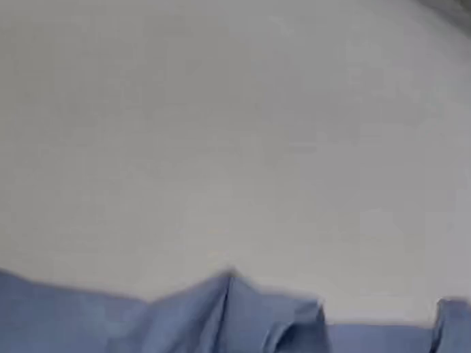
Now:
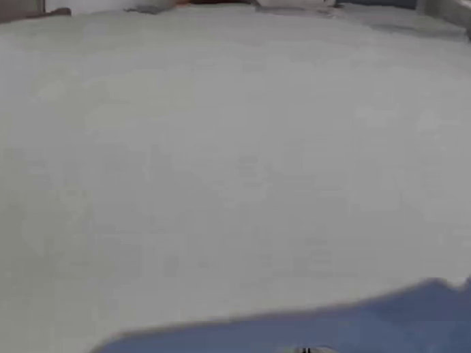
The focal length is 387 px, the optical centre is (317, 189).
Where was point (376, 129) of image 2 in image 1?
[400, 102]
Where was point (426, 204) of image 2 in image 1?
[432, 194]
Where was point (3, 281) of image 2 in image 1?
[16, 147]
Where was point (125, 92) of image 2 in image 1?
out of view
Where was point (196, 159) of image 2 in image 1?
[238, 69]
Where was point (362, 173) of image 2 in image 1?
[385, 142]
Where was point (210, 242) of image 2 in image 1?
[250, 167]
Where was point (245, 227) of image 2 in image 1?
[282, 162]
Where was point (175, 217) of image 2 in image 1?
[216, 128]
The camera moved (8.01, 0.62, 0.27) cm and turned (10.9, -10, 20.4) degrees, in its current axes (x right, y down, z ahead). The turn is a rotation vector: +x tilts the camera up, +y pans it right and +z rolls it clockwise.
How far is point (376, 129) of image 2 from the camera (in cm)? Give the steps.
Same point in image 1: (400, 102)
Lens distortion: small
Without the rotation = (400, 102) rotated by (-10.9, 10, -20.4) degrees = (445, 138)
Shift in x = 445 - 376 = 69 px
Pixels from centre = 445 - 317 = 128 px
Depth = (focal length * move right - pixels from centre * move ahead) / shift = (387 * 8.01 - 128 * 0.27) / 69 = (3099.87 - 34.56) / 69 = 3065.31 / 69 = 44.4 cm
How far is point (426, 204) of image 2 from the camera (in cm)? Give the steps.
Same point in image 1: (432, 194)
Lens distortion: small
Without the rotation = (432, 194) rotated by (-10.9, 10, -20.4) degrees = (518, 213)
Shift in x = 518 - 426 = 92 px
Pixels from centre = 518 - 317 = 201 px
Depth = (focal length * move right - pixels from centre * move ahead) / shift = (387 * 8.01 - 201 * 0.27) / 92 = (3099.87 - 54.27) / 92 = 3045.6 / 92 = 33.1 cm
